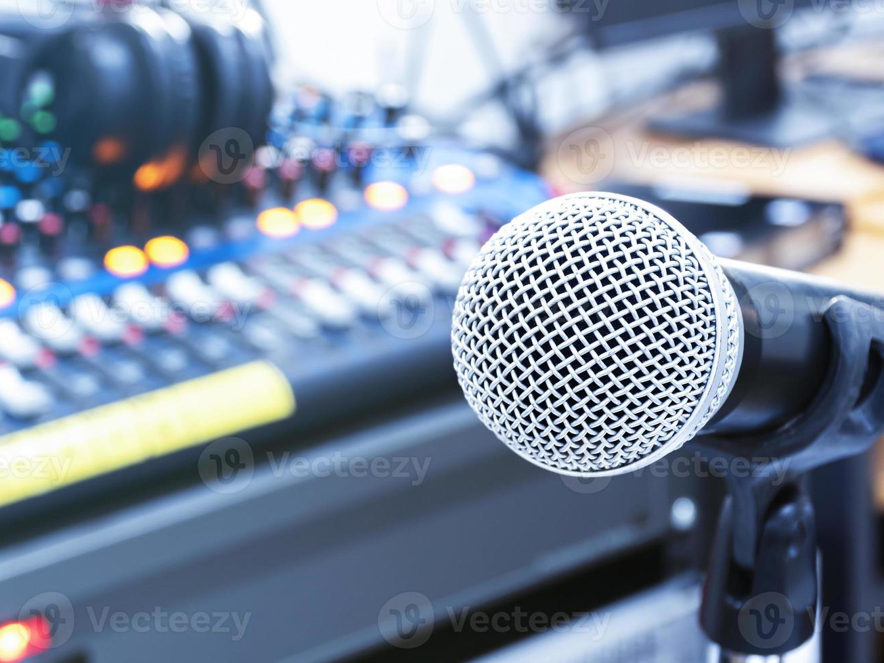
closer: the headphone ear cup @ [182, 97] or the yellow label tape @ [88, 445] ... the yellow label tape
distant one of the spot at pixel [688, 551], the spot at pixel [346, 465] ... the spot at pixel [688, 551]
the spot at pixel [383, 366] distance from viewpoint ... 96.5 centimeters
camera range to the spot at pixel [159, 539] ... 88.8 centimeters
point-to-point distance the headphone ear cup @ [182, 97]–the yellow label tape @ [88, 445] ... 23.3 centimeters
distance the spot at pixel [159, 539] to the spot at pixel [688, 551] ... 39.4 centimeters
